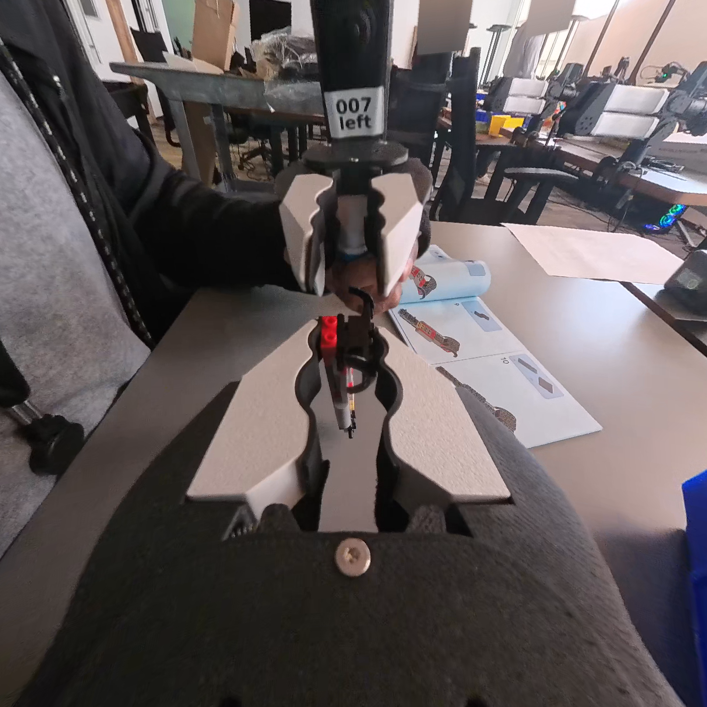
Is the spot at pixel (650, 527) at less than 33 cm from the camera? True or false? true
State how much farther from the camera the spot at pixel (548, 210) is than the spot at pixel (527, 436). [centimeters] 310
I want to know how far the spot at pixel (561, 139) is from the spot at pixel (544, 111). [centimeters] 16
Can you tell how far the spot at pixel (452, 301) is from the camera, in centimeters? 37
camera to the spot at pixel (231, 403) distance pls
[centimeters] 9
Depth of the spot at pixel (544, 111) from the viewer, in centimeters? 138
Need depth of the spot at pixel (561, 139) from the camera. [centimeters] 144
